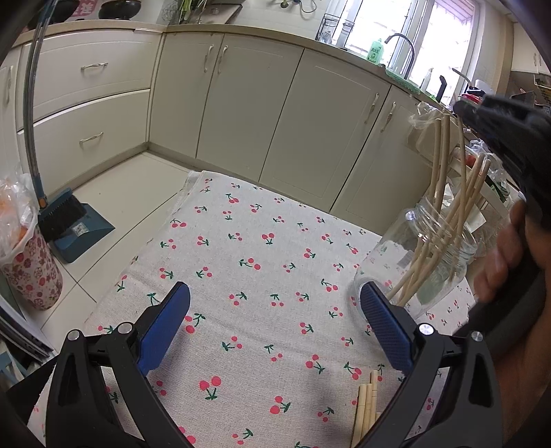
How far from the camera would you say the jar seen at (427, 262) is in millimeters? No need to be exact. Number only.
125

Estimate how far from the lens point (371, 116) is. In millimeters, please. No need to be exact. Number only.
708

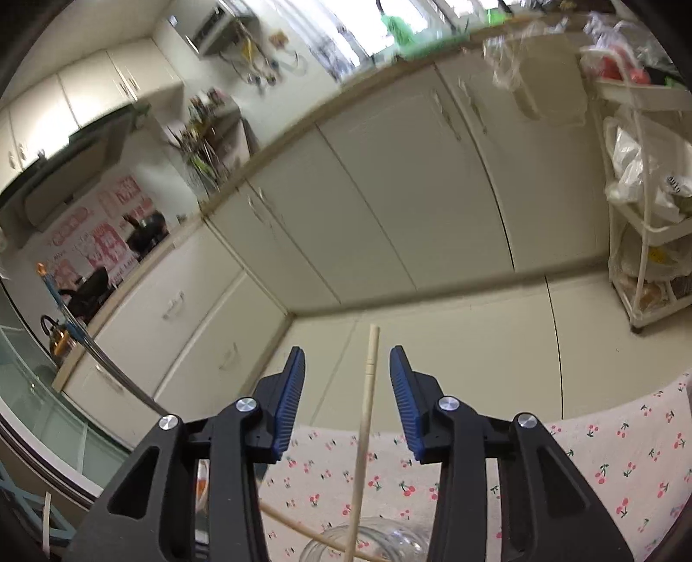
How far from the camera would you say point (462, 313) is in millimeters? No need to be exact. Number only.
866

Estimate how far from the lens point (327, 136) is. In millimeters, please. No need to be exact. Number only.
671

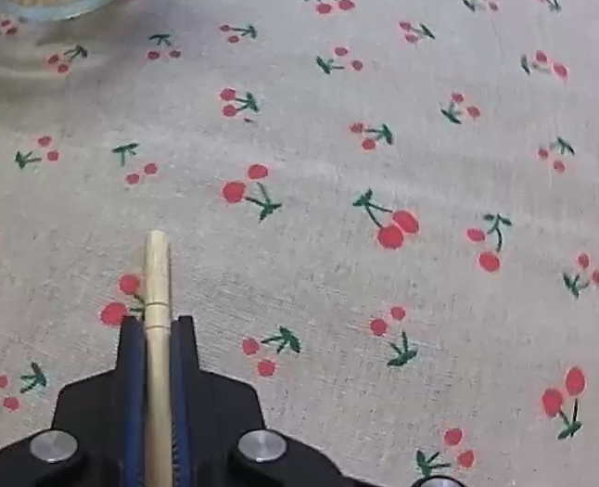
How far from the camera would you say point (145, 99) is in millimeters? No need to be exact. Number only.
163

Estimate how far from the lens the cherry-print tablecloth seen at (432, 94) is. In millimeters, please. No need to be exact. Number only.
172

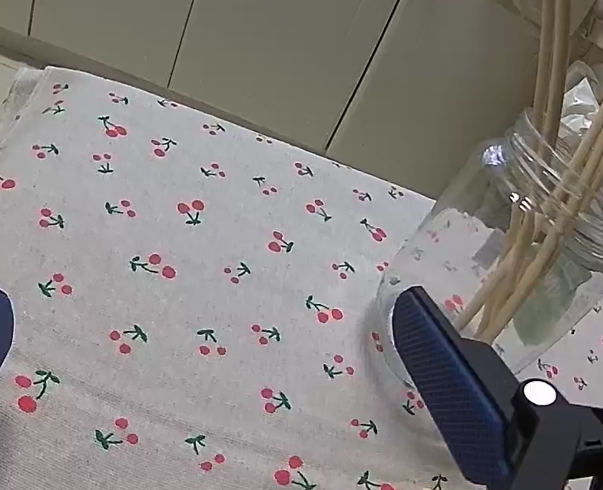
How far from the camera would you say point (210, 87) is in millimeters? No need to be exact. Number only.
966

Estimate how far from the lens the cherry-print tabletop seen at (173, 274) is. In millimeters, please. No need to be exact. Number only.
195

